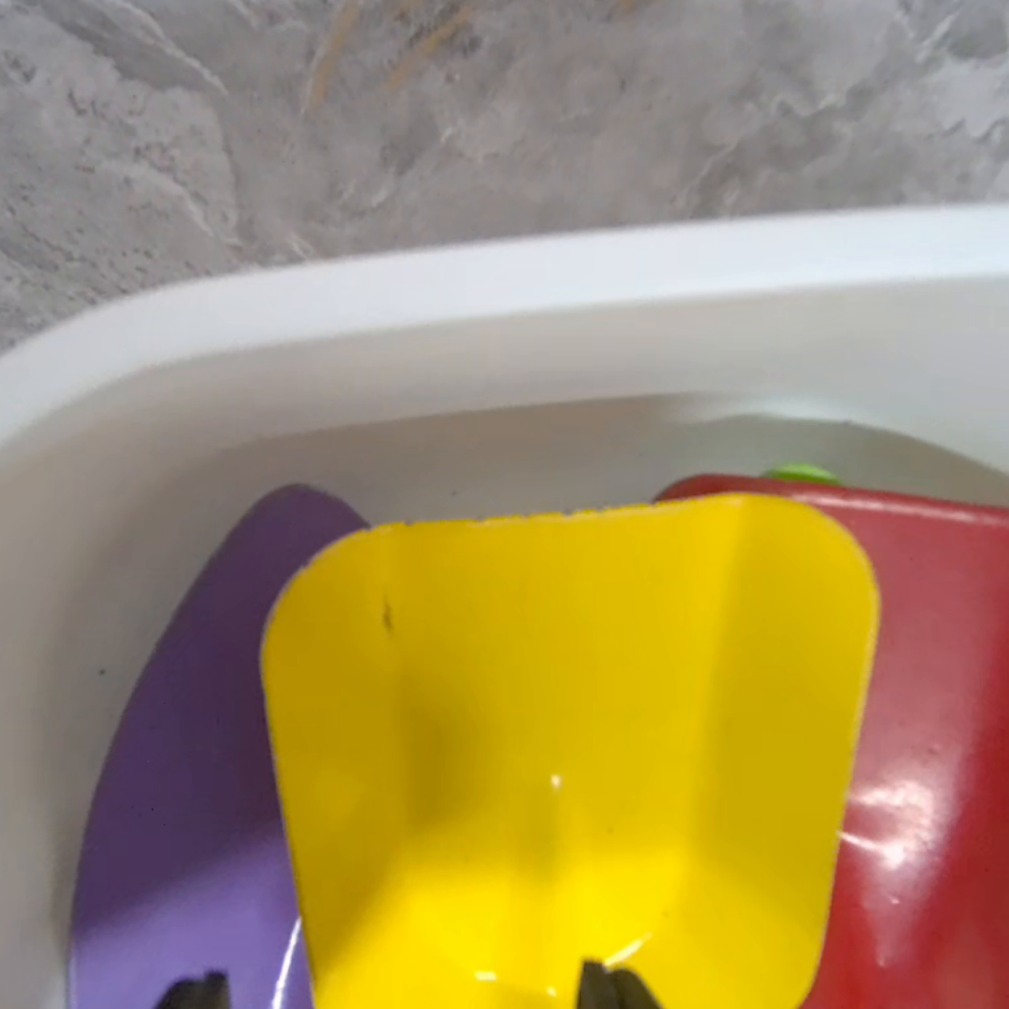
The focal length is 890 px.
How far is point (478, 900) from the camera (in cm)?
12.0
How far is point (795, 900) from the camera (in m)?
0.12
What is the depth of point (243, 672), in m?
0.12
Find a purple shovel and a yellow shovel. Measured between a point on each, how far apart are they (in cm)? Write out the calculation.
Purple shovel: at (181, 890), depth ≈ 11.8 cm
Yellow shovel: at (560, 703), depth ≈ 11.4 cm
Difference across the image ≈ 5.5 cm
Depth difference = 11.8 - 11.4 = 0.4 cm
Total distance = √(difference across the image² + depth difference²) = √(5.5² + 0.4²) = 5.5 cm
